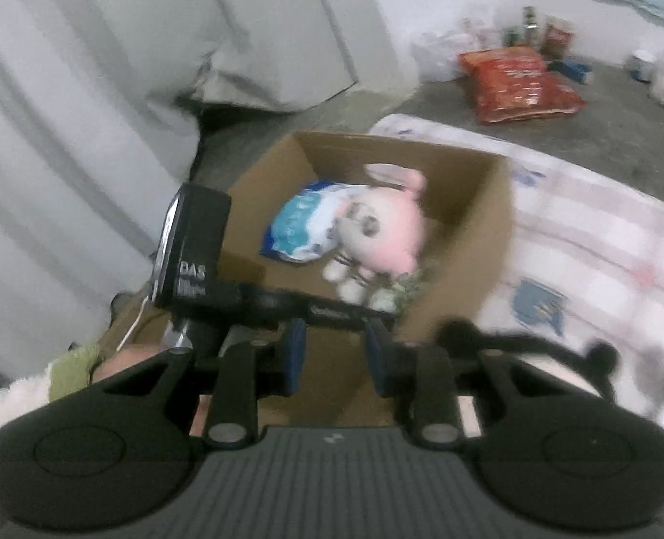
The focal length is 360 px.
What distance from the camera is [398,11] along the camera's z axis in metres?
1.096

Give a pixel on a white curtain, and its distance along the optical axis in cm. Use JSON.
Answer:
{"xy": [38, 116], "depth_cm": 77.9}

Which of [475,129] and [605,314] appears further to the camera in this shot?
[475,129]

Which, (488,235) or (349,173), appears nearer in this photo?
(488,235)

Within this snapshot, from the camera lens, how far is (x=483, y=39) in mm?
1158

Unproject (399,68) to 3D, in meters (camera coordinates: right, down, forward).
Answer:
(0.268, -0.794, 1.259)

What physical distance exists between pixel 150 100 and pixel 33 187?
0.605 m

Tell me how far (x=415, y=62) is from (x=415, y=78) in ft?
0.229

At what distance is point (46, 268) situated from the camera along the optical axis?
1005mm

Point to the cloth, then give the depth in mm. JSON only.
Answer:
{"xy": [401, 290], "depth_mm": 342}

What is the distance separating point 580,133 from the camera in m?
0.910

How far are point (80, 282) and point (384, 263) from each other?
49.48 inches

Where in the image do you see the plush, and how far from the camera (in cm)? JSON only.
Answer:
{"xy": [387, 237], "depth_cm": 35.1}

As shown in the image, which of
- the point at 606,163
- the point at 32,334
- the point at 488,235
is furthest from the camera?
the point at 32,334

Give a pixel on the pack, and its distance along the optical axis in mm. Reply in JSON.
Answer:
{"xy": [299, 227], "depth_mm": 424}

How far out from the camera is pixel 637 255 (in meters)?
0.289

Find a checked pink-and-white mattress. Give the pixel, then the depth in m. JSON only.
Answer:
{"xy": [618, 247], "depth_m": 0.306}

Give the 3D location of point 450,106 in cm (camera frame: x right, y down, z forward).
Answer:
(44.3, -59.9, 118.9)

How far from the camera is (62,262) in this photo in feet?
3.413

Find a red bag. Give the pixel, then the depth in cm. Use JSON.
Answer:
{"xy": [518, 82], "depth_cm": 95.6}

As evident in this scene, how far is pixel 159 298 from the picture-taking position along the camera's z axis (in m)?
0.196

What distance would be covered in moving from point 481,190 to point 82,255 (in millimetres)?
1293

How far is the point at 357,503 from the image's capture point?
0.147ft
